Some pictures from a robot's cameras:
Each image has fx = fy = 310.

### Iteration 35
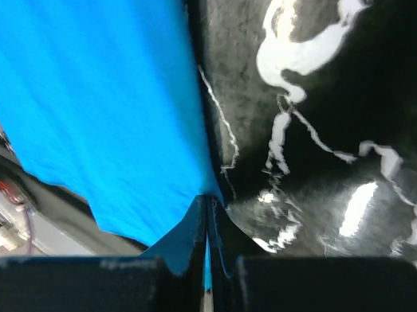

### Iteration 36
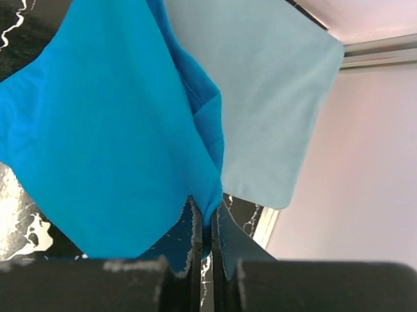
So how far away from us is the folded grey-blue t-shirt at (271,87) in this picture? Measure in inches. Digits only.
13.6
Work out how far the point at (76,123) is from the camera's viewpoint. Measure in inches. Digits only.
8.9
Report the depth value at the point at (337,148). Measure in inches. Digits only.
17.3
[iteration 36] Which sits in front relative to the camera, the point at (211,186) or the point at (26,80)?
point at (211,186)
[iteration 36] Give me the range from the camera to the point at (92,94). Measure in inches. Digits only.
8.5
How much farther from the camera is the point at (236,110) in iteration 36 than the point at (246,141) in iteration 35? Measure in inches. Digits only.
8.5
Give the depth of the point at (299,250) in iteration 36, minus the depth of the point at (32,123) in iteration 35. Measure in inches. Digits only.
8.9
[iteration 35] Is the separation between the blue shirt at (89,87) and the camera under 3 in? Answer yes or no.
No.
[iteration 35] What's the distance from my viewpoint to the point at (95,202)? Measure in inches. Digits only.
9.2
